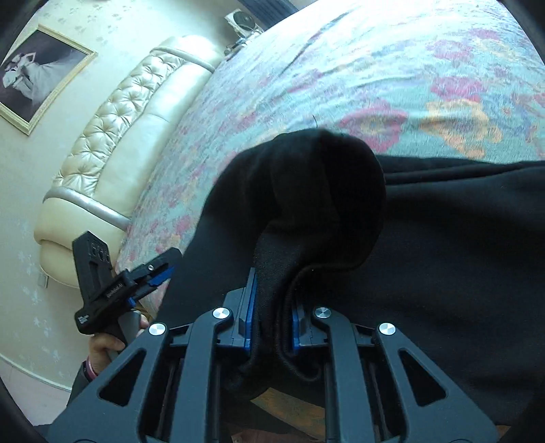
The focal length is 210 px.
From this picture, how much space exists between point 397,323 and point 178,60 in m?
1.841

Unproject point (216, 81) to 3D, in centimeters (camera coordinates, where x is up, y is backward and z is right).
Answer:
(84.2, -100.1, -33.4)

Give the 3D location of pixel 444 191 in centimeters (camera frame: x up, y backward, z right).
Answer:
(1.9, -9.3, 10.5)

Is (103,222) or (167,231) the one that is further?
(103,222)

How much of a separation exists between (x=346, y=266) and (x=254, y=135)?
0.942 feet

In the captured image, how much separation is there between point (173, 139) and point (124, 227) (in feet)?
1.824

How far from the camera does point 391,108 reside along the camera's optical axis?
15.9 centimetres

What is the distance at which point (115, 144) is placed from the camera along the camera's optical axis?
92.6 cm

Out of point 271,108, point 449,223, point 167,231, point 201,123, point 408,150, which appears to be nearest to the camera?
point 449,223

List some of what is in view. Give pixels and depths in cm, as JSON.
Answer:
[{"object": "padded headboard", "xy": [112, 136], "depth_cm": 91.6}, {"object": "pants", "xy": [442, 272], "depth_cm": 8.8}, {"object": "bed", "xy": [374, 75], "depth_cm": 18.9}]

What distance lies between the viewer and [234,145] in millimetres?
365

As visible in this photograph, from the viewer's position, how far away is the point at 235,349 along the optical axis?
0.064 meters

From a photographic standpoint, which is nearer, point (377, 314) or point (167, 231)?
point (377, 314)

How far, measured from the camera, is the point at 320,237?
0.330 ft

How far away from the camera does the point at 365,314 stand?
110 mm

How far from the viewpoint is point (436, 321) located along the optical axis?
0.265 ft

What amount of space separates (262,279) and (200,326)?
0.040 m

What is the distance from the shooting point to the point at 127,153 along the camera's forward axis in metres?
0.960
